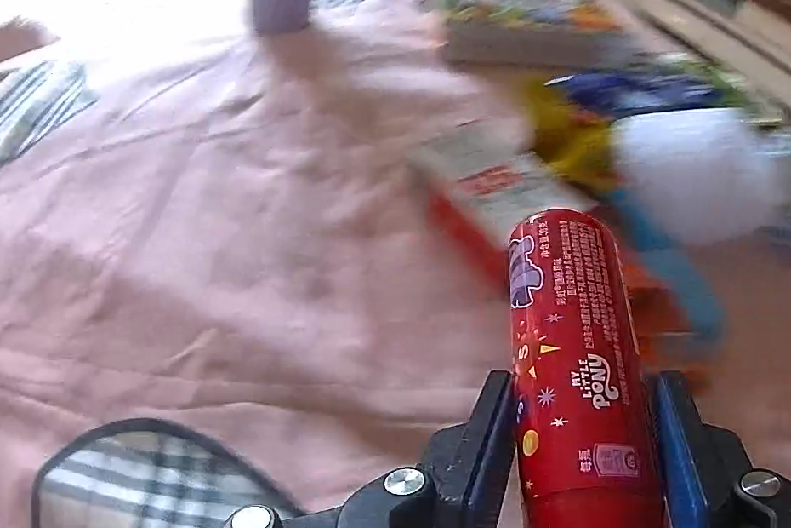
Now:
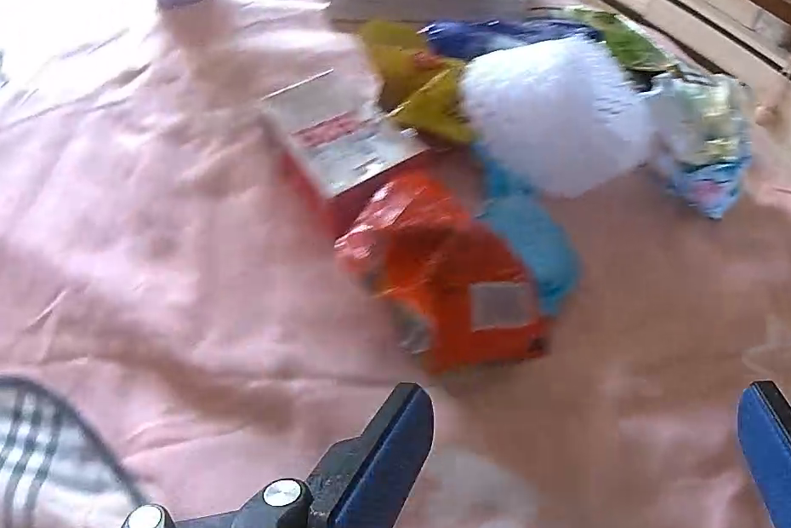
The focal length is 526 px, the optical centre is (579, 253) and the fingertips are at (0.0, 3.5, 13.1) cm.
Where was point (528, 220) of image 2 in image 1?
[680, 272]
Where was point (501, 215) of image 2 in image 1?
[659, 268]
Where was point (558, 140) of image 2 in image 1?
[712, 201]
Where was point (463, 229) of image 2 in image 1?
[636, 284]
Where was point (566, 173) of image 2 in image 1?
[710, 229]
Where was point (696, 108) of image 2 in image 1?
out of view
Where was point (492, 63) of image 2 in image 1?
[645, 126]
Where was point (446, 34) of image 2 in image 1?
[582, 88]
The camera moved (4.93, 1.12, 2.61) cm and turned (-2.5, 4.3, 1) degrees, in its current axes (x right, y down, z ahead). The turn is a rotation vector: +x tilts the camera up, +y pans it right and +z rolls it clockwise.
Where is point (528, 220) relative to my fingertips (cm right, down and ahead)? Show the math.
Match in image 1: (680, 272)
Lens distortion: small
Corrected for the turn = (680, 272) rotated by (2.5, -4.3, -1) degrees = (640, 248)
Parallax in x = 640 - 528 = 112 px
Pixels from centre = 640 - 579 = 61 px
Depth = (focal length * move right - pixels from centre * move ahead) / parallax = (526 * 4.93 - 61 * 2.61) / 112 = (2593.18 - 159.21) / 112 = 2433.97 / 112 = 21.7 cm
Right of the camera = (x - centre x) * depth / focal length = (528 - 579) * 21.7 / 526 = -2.1 cm
Down from the camera = (y - centre y) * depth / focal length = (220 - 253) * 21.7 / 526 = -1.4 cm
From the fingertips = (right, down, depth) - fingertips = (-2.1, -1.4, 21.7) - (0.0, 3.5, 13.1) = (-2.1, -4.9, 8.6) cm
If I closed now, would that point be between the fingertips? no
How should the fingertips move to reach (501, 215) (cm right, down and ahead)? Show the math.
Match in image 1: (659, 268)
Lens distortion: small
Corrected for the turn = (659, 268) rotated by (2.5, -4.3, -1) degrees = (619, 244)
Parallax in x = 619 - 501 = 118 px
Pixels from centre = 619 - 579 = 40 px
Depth = (focal length * move right - pixels from centre * move ahead) / parallax = (526 * 4.93 - 40 * 2.61) / 118 = (2593.18 - 104.4) / 118 = 2488.78 / 118 = 21.1 cm
Right of the camera = (x - centre x) * depth / focal length = (501 - 579) * 21.1 / 526 = -3.1 cm
Down from the camera = (y - centre y) * depth / focal length = (215 - 253) * 21.1 / 526 = -1.5 cm
From the fingertips = (right, down, depth) - fingertips = (-3.1, -1.5, 21.1) - (0.0, 3.5, 13.1) = (-3.1, -5.0, 8.0) cm
If I closed now, would that point be between the fingertips? no
